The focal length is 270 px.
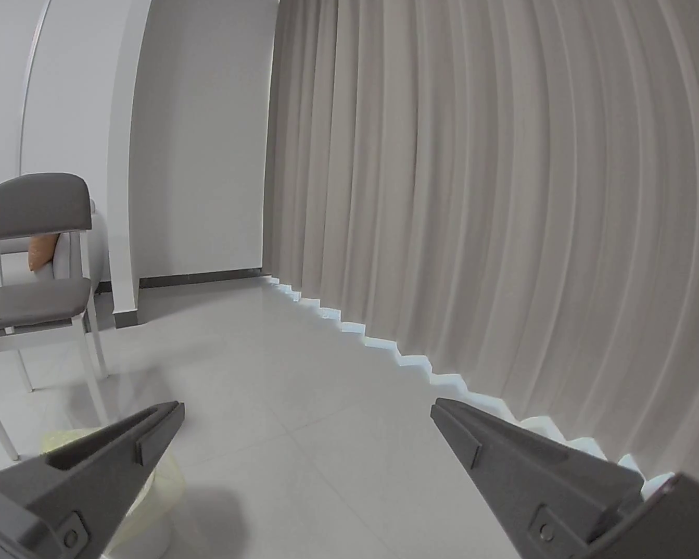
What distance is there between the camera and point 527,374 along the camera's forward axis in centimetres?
87.5

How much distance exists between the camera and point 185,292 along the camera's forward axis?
1.857 meters

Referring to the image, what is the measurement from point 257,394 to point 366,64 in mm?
1706

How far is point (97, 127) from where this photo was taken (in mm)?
1252

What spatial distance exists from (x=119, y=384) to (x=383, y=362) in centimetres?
114.8

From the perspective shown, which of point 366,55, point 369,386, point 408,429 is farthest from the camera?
point 366,55

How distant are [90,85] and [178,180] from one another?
1.056 metres

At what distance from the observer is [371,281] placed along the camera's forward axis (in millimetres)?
1420

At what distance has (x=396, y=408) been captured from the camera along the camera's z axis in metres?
0.952

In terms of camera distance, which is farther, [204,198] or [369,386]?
[204,198]

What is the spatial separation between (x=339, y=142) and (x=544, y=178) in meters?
1.131

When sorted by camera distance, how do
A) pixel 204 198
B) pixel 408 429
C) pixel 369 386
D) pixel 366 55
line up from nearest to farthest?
pixel 408 429 → pixel 369 386 → pixel 366 55 → pixel 204 198

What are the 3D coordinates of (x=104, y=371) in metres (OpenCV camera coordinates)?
(-0.956, 0.384, 0.774)

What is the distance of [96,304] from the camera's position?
4.469 feet

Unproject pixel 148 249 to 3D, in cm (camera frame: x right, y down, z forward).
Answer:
(-156.2, -23.1, 174.4)

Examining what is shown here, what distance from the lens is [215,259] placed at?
84.44 inches

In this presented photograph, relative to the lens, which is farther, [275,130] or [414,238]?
[275,130]

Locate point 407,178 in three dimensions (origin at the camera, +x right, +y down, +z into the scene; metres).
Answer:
(0.284, -0.474, 1.235)

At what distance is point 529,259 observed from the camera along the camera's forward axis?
0.857 metres

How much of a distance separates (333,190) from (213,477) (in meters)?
1.509

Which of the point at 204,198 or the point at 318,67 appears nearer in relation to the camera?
the point at 318,67

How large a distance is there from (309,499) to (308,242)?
151.0 centimetres

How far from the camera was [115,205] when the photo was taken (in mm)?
1031
